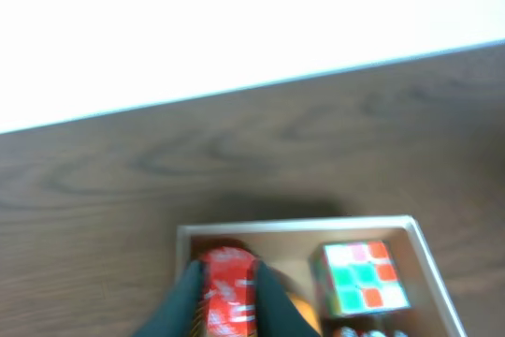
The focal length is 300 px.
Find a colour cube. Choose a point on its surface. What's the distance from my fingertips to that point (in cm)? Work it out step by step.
Where the fingertips would meet: pixel (220, 277), depth ≈ 9.5 cm
Colour cube: pixel (358, 285), depth ≈ 25.4 cm
Forward = object depth − fingertip depth = 25.4 − 9.5 = 15.9 cm
Right of the fingertips ≈ 11.5 cm
Down from the fingertips ≈ 6.4 cm
Total distance = √(forward² + right² + down²) = √(15.9² + 11.5² + 6.4²) = 20.6 cm
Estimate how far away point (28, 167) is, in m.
0.383
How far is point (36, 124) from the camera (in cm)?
41.7
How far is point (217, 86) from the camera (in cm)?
44.8
